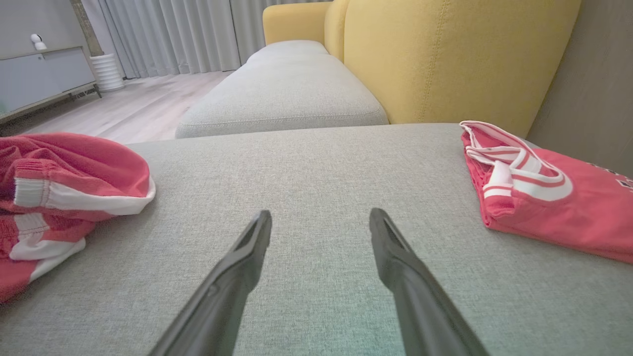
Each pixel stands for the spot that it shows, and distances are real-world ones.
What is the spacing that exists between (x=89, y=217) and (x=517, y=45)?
0.707 m

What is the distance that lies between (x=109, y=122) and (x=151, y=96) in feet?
2.484

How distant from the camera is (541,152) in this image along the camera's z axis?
0.886 feet

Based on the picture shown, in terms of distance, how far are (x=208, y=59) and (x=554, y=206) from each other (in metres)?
4.046

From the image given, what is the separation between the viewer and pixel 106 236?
0.204m

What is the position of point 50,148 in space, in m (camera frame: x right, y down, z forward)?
(-0.227, -0.042, 0.197)

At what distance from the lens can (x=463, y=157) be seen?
304mm

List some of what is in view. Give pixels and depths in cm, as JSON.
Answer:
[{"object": "yellow backrest", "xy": [445, 54], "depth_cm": 47.5}]

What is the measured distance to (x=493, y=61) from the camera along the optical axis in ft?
1.552

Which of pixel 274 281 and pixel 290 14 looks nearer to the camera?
pixel 274 281

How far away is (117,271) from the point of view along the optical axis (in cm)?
17.7

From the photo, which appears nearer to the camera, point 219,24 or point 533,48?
point 533,48

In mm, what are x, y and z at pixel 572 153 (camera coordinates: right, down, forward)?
(545, -95, 495)

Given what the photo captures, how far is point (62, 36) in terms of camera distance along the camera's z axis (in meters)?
2.321

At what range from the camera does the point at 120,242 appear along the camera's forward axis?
0.648 feet

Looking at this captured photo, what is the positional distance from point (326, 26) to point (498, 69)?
80.76 inches

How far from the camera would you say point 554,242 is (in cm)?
18.3

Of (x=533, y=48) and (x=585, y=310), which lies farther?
(x=533, y=48)
